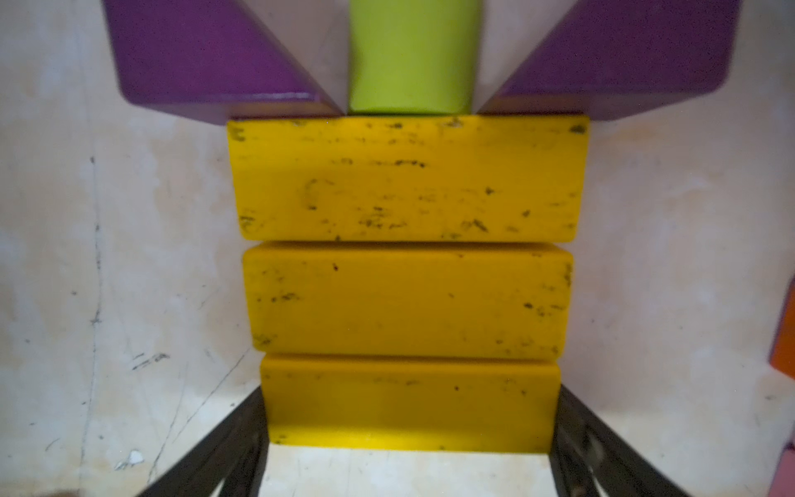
Follow the gripper's pointing line: does it get within 0.05 m of the lime-green cylinder seen at 412,56? Write 1 for yes and 0 for no.
0
i need the depth for the lime-green cylinder seen at 412,56
0.065 m
